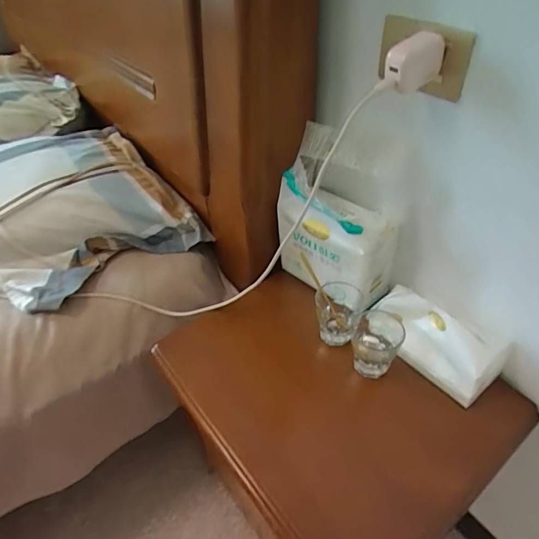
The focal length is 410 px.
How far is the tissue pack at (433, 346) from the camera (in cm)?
59.3
